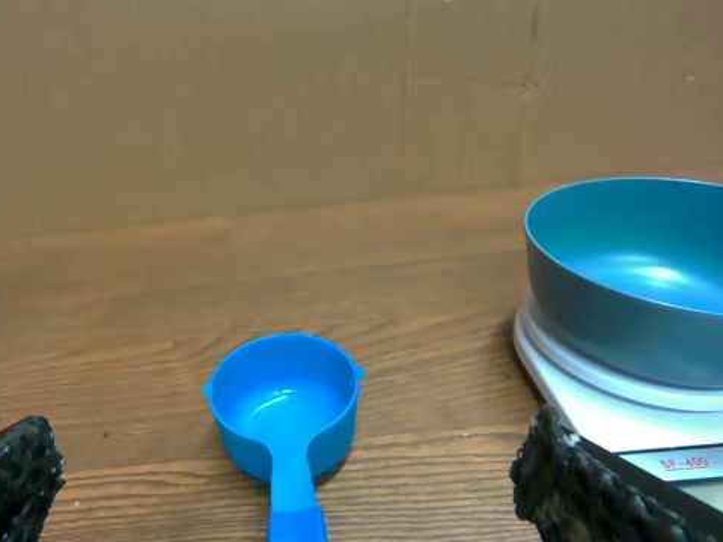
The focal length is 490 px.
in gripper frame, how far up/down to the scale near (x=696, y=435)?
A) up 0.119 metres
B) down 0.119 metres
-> B)
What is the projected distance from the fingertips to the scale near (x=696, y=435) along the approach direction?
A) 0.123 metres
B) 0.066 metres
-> A)
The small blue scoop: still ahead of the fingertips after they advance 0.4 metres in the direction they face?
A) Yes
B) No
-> B)
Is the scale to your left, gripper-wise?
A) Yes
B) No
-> B)
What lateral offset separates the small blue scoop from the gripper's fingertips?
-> left 0.011 metres
